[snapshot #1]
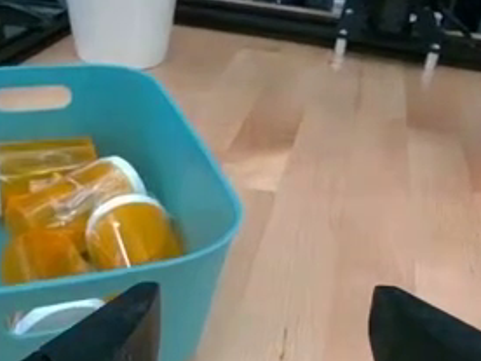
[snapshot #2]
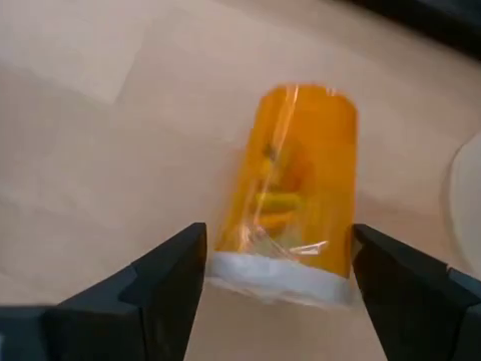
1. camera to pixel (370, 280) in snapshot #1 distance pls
About 0.341 m from the camera.
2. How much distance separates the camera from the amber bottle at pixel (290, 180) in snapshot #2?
0.094 m or so.
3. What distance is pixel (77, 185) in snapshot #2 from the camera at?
0.119 m, roughly.
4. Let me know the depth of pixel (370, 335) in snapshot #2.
Somewhere near 0.129 m.
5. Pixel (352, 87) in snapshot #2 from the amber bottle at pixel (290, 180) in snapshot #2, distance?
It's about 0.087 m.
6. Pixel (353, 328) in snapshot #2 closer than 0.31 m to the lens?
Yep
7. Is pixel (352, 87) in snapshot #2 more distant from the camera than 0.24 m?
Nope
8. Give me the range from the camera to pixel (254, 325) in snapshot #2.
About 0.120 m.
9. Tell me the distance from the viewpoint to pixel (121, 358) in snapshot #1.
I'd say 0.077 m.
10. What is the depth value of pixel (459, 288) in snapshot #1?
Roughly 0.343 m.
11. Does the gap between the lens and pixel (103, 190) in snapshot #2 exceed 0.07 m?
Yep
